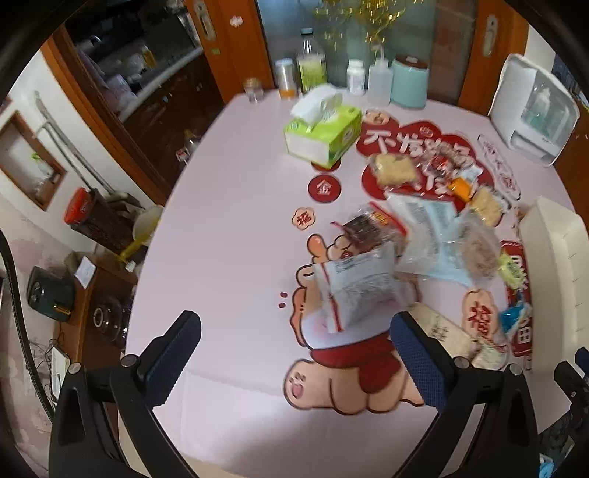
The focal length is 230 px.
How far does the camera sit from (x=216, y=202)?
0.386 m

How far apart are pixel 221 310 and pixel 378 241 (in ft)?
0.779

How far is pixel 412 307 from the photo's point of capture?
260mm

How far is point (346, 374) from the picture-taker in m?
0.244

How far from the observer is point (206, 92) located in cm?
140.8

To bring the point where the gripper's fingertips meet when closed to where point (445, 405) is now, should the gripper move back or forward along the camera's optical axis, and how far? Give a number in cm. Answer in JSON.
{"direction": "back", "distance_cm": 8.5}

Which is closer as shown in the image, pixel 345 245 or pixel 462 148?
pixel 345 245

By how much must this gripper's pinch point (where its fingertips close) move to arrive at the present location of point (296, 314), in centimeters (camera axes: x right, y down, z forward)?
(0.5, 5.0, 15.4)

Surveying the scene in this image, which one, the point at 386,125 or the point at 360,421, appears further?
the point at 386,125

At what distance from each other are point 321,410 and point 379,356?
100 millimetres

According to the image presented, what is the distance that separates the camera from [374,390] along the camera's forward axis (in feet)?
0.749

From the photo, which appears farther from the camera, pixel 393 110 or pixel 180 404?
pixel 393 110

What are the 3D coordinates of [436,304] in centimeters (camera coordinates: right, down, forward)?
(19.7, 7.6, 26.1)

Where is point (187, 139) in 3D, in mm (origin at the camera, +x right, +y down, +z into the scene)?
(-729, -757, 1307)

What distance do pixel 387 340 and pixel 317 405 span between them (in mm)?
121

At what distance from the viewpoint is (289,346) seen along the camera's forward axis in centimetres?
26.9

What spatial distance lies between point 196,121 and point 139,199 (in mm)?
726

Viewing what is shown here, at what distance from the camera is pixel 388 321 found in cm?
26.4

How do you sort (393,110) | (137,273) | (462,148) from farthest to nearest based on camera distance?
(137,273) > (393,110) > (462,148)

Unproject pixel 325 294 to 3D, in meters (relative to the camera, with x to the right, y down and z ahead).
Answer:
(0.040, 0.057, 0.277)

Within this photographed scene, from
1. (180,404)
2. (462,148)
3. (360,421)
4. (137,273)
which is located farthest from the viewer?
(137,273)

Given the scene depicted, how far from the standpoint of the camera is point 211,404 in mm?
242

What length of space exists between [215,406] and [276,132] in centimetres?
52.0

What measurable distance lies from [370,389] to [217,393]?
0.658 ft

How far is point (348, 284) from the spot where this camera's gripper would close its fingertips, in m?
0.137

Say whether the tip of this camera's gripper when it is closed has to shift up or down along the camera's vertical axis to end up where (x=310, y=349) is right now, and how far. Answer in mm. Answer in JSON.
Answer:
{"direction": "down", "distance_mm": 91}

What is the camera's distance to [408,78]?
0.377 metres
